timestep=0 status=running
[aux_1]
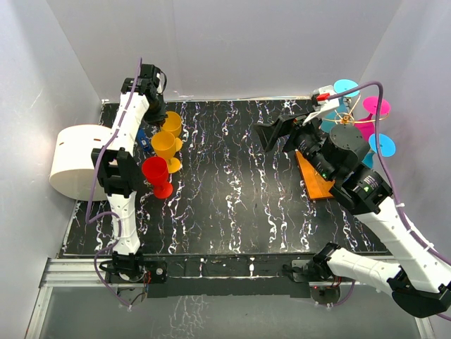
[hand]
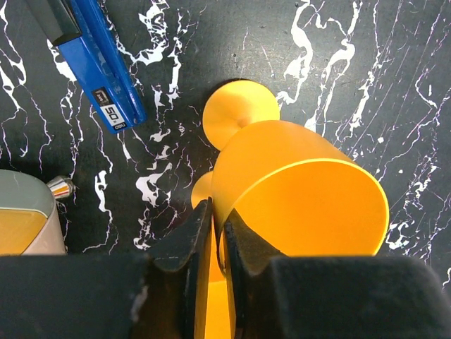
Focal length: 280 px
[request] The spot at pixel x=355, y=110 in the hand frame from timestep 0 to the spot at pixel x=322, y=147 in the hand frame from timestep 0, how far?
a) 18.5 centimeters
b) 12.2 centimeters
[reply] a)
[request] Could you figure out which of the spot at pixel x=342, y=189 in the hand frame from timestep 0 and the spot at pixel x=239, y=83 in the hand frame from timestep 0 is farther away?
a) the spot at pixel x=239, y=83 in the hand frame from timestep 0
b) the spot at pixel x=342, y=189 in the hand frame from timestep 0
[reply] a)
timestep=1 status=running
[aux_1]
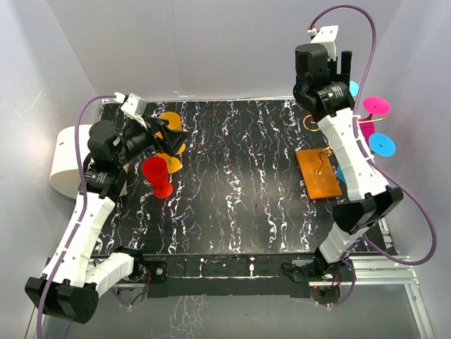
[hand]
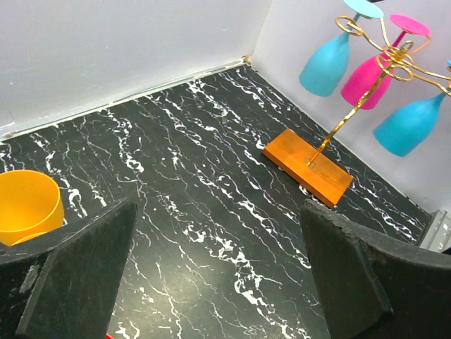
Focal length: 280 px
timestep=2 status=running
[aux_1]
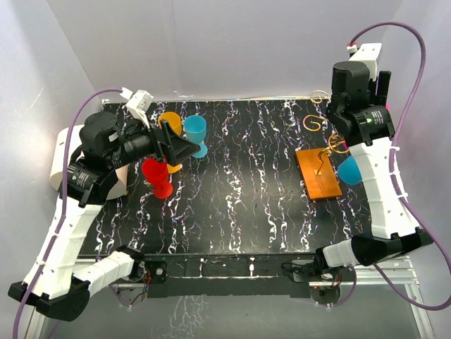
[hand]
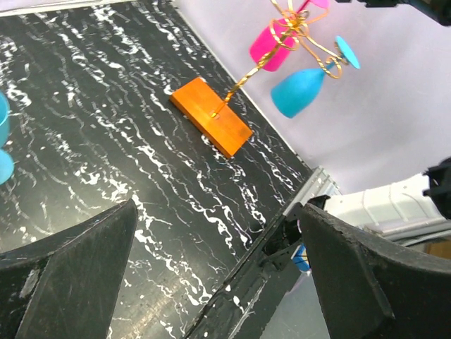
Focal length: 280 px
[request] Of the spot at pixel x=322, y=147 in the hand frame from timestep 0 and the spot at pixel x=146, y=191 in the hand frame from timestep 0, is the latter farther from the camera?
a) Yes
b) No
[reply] a)
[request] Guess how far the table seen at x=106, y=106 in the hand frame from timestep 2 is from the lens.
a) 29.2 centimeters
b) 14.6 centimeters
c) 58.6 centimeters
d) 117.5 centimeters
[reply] c)
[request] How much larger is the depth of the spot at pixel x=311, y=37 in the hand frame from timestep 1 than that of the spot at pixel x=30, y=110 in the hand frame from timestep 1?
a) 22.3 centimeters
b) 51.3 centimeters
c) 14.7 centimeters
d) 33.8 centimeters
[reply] a)
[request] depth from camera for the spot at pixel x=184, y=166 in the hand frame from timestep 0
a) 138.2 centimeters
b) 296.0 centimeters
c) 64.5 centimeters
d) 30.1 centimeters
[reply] d)
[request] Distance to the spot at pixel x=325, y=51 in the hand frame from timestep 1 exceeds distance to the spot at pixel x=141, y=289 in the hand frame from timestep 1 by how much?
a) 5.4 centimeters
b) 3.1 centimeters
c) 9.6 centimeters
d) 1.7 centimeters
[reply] c)
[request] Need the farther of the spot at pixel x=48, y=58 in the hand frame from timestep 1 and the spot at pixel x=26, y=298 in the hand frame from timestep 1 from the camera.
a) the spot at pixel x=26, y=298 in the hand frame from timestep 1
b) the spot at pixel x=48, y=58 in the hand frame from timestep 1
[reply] b)
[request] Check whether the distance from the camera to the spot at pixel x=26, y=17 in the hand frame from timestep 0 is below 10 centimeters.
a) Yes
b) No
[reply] b)
